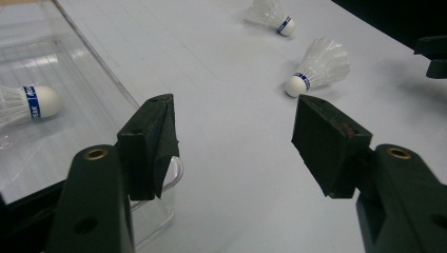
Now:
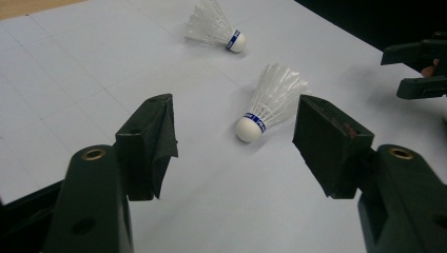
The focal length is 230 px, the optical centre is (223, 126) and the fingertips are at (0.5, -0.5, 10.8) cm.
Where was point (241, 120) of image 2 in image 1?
[290, 78]
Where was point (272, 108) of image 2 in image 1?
[317, 70]
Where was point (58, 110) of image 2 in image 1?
[153, 54]
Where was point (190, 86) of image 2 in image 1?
[247, 54]
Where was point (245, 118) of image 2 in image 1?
[294, 76]
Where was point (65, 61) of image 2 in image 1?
[156, 24]
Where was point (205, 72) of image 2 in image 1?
[259, 46]
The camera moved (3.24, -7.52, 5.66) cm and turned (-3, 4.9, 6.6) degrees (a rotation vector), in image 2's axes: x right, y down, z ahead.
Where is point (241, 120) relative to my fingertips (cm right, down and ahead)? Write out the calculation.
Match in image 1: (290, 78)
Lens distortion: small
Without the rotation = (290, 78) rotated by (3, -4.9, -6.6) degrees = (263, 60)
Shift in y = 60 - 120 = -60 px
Pixels from centre = 60 - 126 = -66 px
Depth = (focal length × move down - pixels from centre × move ahead) / shift = (230 × (-7.52) - (-66) × 5.66) / (-60) = (-1729.6 - (-373.56)) / (-60) = -1356.04 / (-60) = 22.6 cm
Right of the camera = (x - centre x) × depth / focal length = (241 - 223) × 22.6 / 230 = 1.8 cm
Down from the camera = (y - centre y) × depth / focal length = (120 - 126) × 22.6 / 230 = -0.6 cm
From the fingertips = (right, down, depth) - fingertips = (1.8, -0.6, 22.6) - (0.5, -0.5, 10.8) = (1.3, -0.1, 11.8) cm
Would the fingertips close on that exact spot? no
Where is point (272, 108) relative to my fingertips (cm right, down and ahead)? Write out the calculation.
Match in image 1: (317, 70)
Lens distortion: small
Without the rotation = (317, 70) rotated by (3, -4.9, -6.6) degrees = (288, 50)
Shift in y = 50 - 108 = -58 px
Pixels from centre = 50 - 126 = -76 px
Depth = (focal length × move down - pixels from centre × move ahead) / shift = (230 × (-7.52) - (-76) × 5.66) / (-58) = (-1729.6 - (-430.16)) / (-58) = -1299.44 / (-58) = 22.4 cm
Right of the camera = (x - centre x) × depth / focal length = (272 - 223) × 22.4 / 230 = 4.8 cm
Down from the camera = (y - centre y) × depth / focal length = (108 - 126) × 22.4 / 230 = -1.8 cm
From the fingertips = (right, down, depth) - fingertips = (4.8, -1.8, 22.4) - (0.5, -0.5, 10.8) = (4.3, -1.3, 11.6) cm
Would the fingertips close on that exact spot? no
